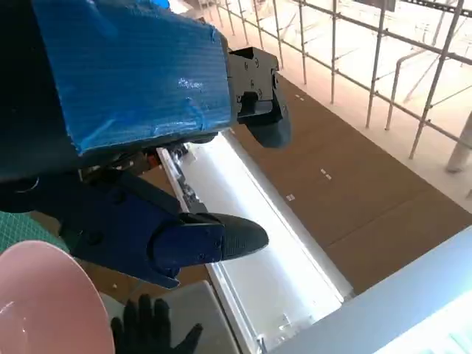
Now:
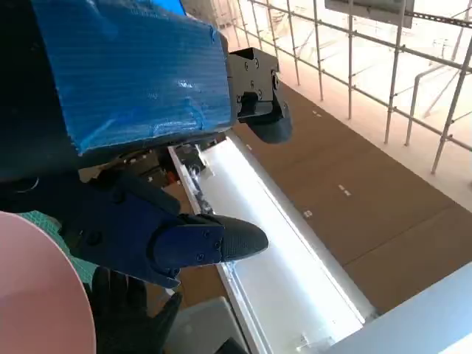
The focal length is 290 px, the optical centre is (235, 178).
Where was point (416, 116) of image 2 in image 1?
[396, 100]
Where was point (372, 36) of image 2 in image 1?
[356, 19]
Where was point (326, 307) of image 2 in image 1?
[307, 288]
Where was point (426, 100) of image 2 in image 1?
[407, 85]
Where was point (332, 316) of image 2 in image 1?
[312, 297]
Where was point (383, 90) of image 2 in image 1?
[365, 74]
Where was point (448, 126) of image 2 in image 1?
[426, 111]
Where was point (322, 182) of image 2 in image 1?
[304, 166]
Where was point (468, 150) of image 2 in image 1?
[444, 135]
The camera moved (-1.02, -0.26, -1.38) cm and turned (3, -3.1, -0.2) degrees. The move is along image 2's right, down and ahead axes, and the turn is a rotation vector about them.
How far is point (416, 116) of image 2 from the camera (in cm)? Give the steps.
Same point in image 1: (396, 100)
Lens distortion: small
With the camera's turn undone = (396, 100) rotated by (-3, 3.1, 0.2) degrees = (415, 114)
Shift in y = 114 - 116 = -2 px, too small to triangulate
Estimated depth ≈ 252.5 cm
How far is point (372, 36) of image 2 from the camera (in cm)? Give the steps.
Same point in image 1: (356, 19)
Lens distortion: small
With the camera's turn undone = (356, 19) rotated by (-3, 3.1, 0.2) degrees = (372, 35)
Shift in y = 35 - 36 = -1 px, too small to triangulate
Estimated depth ≈ 256.1 cm
